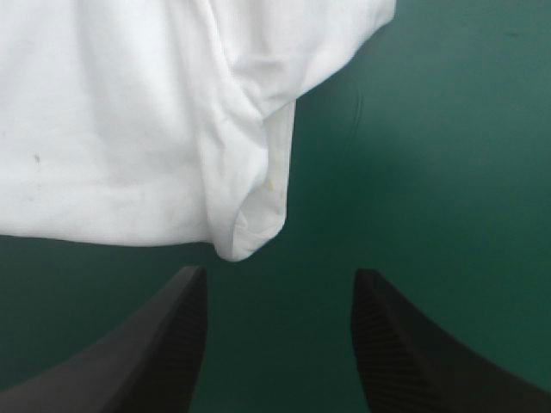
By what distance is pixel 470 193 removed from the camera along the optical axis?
6.68 inches

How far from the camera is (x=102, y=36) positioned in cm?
15.2

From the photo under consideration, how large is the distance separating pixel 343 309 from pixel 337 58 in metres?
0.107

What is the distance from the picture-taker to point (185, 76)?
0.152m

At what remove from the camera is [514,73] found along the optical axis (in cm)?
15.6

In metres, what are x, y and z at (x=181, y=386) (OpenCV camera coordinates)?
(-0.021, 0.046, 0.098)

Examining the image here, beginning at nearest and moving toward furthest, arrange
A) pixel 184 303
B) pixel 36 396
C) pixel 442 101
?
pixel 36 396 → pixel 184 303 → pixel 442 101

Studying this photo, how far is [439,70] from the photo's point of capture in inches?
6.18

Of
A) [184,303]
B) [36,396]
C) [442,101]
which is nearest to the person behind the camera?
[36,396]

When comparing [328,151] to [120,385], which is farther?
[328,151]

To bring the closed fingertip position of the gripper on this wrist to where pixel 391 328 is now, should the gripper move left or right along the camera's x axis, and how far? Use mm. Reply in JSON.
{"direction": "right", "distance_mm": 23}

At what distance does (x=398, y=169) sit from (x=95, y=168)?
11.9 centimetres

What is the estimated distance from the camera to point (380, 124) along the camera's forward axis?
16.4cm

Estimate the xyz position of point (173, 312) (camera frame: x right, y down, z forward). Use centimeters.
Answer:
(-2.2, 2.7, 9.2)

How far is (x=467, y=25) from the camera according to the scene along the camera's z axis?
0.152 meters

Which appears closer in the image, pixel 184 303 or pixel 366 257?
pixel 184 303

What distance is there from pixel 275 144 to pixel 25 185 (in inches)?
3.97

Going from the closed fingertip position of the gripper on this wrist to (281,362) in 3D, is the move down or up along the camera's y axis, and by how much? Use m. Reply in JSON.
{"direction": "down", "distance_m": 0.049}

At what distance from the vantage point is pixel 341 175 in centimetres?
17.0

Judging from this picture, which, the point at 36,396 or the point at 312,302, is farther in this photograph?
the point at 312,302

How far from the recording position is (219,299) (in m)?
0.188

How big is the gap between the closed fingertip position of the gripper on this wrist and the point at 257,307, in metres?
0.070

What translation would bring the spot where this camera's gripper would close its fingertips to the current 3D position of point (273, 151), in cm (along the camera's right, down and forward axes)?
(-0.2, -4.5, 3.9)

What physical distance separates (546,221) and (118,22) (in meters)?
0.179

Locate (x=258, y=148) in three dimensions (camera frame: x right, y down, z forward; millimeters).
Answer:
(-5, -13, 145)

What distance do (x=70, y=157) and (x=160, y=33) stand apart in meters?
0.061

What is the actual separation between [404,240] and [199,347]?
0.099m
